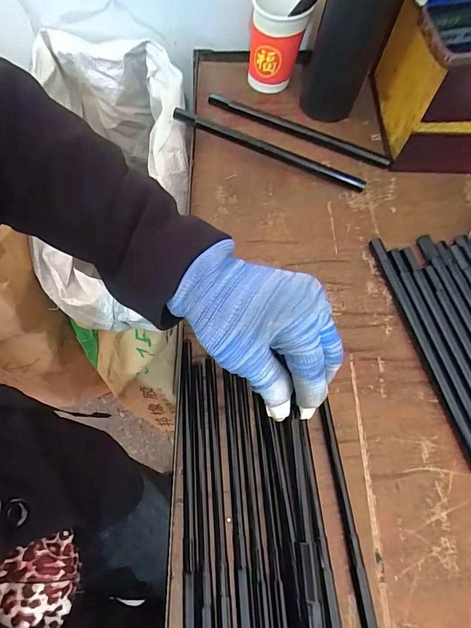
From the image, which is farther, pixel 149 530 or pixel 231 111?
pixel 231 111

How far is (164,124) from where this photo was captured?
471 mm

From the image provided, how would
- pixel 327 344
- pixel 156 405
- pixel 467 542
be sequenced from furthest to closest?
pixel 156 405 > pixel 467 542 > pixel 327 344

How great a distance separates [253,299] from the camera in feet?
0.709

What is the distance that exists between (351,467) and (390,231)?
0.842 ft

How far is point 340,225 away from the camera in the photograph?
16.86 inches

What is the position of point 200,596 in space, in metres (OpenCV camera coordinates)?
(-0.026, 0.203, 0.243)

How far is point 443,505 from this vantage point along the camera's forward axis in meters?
0.300

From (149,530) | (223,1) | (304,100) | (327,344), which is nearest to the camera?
(327,344)

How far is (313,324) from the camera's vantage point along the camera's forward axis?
0.215 m

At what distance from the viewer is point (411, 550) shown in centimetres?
28.1

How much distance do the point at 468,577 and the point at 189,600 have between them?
0.669 feet

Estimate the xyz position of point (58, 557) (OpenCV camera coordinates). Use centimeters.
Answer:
(-14.2, 19.5, 26.0)

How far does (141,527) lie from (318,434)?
0.221 metres

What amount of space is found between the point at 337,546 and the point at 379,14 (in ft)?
1.725

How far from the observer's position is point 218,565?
255 millimetres

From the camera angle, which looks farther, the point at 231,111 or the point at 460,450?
the point at 231,111

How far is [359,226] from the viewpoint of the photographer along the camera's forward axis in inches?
17.03

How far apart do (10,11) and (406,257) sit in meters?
0.562

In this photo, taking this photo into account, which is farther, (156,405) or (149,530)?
(156,405)

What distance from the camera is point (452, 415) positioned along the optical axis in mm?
337

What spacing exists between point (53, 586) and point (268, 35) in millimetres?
592

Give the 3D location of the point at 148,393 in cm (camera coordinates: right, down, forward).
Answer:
(-16.6, 15.2, 66.4)
